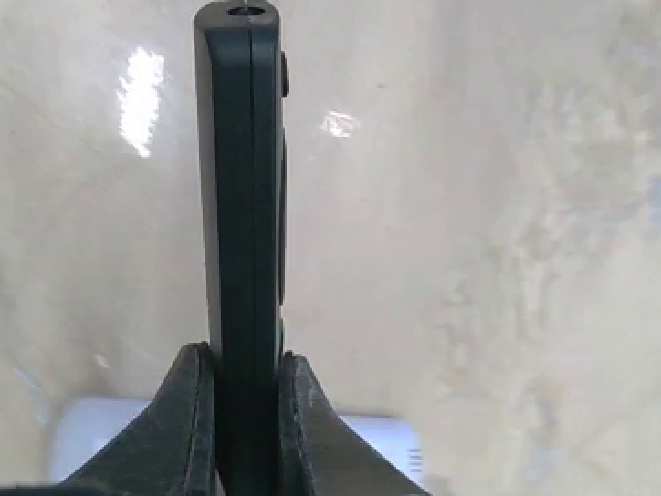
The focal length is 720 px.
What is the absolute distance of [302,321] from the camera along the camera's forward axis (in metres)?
0.286

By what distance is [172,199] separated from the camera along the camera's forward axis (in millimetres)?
267

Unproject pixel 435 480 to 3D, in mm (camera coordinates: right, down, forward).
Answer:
(45, 100, 308)

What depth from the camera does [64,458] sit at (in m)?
0.227

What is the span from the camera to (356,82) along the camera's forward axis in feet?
1.026

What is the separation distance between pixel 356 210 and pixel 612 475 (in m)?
0.186

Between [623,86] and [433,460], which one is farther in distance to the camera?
[623,86]

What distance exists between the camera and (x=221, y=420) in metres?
0.118

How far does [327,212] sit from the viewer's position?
29.8 cm

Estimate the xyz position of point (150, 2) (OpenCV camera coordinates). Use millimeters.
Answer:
(-69, -94, 272)

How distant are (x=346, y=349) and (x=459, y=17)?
0.165 meters

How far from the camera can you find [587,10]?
38.6cm

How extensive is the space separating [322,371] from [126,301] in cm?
8.4

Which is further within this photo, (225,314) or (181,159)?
(181,159)

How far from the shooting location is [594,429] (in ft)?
1.166

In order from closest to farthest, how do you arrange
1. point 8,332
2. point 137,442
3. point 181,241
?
1. point 137,442
2. point 8,332
3. point 181,241

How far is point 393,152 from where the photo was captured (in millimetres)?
317

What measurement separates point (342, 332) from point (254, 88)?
0.678 feet

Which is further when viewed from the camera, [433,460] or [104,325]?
[433,460]

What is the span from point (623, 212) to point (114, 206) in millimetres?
260

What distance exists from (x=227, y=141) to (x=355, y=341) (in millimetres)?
206

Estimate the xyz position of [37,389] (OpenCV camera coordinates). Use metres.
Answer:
(-0.100, 0.048, 0.235)

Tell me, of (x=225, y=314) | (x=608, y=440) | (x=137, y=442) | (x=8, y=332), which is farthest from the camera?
(x=608, y=440)
